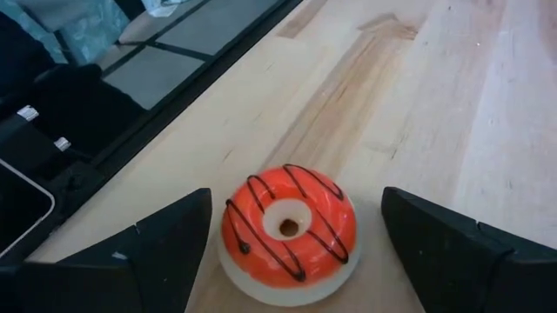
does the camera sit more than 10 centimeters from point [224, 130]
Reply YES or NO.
YES
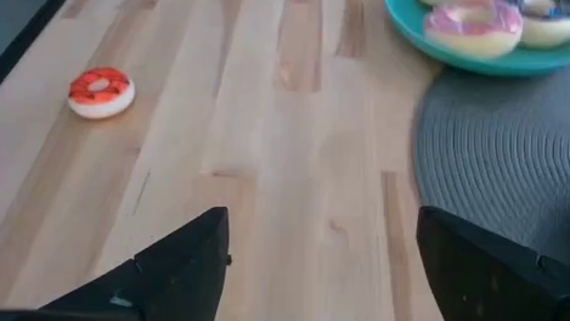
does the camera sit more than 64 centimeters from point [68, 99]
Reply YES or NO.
NO
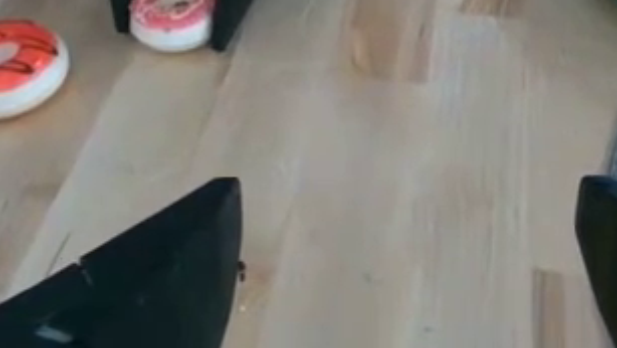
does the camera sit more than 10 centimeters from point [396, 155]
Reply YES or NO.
YES
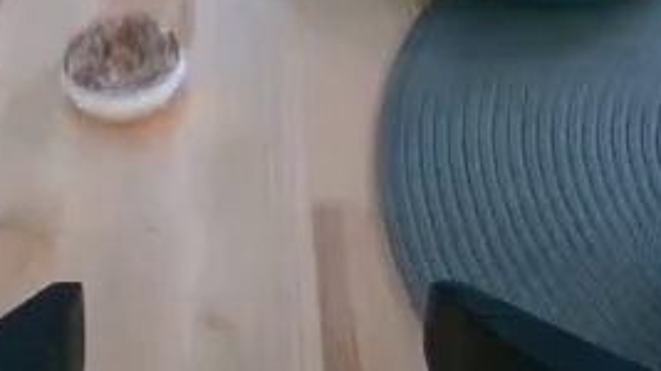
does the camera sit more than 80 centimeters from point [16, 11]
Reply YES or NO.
NO
